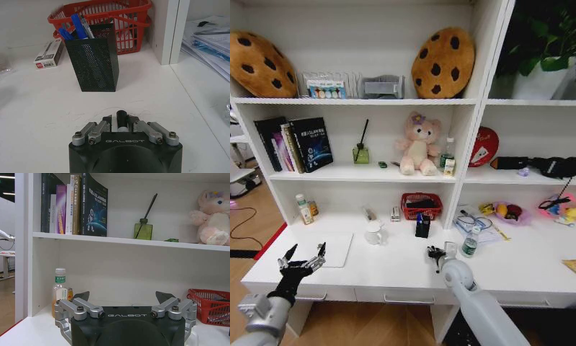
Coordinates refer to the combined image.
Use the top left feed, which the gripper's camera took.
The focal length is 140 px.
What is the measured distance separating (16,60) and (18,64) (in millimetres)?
29

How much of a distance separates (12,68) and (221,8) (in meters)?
0.69

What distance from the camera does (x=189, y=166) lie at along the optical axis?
0.17 metres

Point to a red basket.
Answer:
(108,21)

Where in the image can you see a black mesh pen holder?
[95, 56]

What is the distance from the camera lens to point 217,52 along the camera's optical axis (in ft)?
0.97

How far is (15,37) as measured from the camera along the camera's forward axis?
50.2cm

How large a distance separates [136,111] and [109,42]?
0.12m

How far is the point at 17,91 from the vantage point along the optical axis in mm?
317

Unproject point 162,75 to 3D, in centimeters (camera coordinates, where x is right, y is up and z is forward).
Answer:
(10.4, 2.6, 29.9)

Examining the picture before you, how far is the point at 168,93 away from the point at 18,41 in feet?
1.79

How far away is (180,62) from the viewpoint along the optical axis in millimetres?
326

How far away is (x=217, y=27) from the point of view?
33.1 cm

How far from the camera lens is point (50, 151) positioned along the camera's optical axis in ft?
0.66

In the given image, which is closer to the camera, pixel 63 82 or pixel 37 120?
pixel 37 120

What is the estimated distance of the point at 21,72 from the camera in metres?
0.38

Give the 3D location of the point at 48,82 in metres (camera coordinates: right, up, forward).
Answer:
(-0.152, 0.012, 0.329)

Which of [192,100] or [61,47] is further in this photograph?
[61,47]

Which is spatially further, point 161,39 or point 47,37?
point 47,37
